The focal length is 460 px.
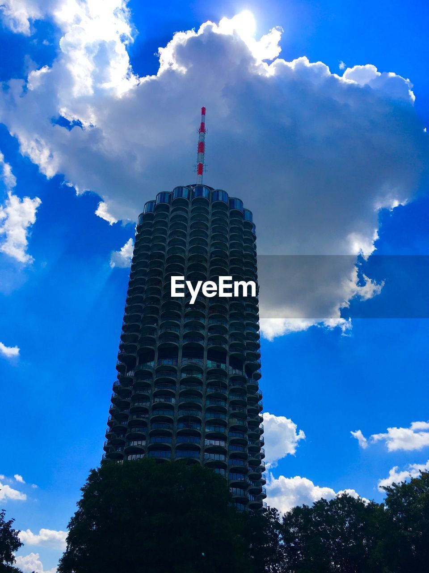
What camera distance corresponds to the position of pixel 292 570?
67500 mm

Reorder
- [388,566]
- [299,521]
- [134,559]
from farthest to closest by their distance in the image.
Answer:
[299,521], [388,566], [134,559]

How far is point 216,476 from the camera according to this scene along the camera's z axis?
56.0 metres

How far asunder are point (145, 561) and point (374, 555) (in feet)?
106

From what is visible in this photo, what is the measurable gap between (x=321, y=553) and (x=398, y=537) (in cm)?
1254

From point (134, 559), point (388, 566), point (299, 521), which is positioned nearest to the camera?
point (134, 559)

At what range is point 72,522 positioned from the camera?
177 feet

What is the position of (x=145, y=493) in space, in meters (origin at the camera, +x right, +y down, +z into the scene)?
(-7.71, 23.13, 51.62)

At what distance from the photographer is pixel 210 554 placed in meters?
48.8

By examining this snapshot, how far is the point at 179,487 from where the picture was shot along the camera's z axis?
5297 centimetres

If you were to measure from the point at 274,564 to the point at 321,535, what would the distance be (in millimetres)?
8346

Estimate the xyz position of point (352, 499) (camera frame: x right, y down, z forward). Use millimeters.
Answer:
(22121, 34096, 74188)

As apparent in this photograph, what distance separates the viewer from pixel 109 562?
48.6 m

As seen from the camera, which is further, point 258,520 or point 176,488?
point 258,520

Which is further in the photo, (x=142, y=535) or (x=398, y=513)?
(x=398, y=513)

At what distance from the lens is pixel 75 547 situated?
169 feet

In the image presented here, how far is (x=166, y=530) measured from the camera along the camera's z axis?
1929 inches

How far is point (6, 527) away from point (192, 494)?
68.2 feet

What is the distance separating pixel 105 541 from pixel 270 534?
30.0 metres

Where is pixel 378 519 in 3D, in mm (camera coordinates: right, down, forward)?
(21996, 31178, 62094)

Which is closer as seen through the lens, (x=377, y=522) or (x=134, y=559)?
(x=134, y=559)

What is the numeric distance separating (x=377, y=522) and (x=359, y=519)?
8.64 meters

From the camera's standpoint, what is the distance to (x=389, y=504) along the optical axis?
6125cm
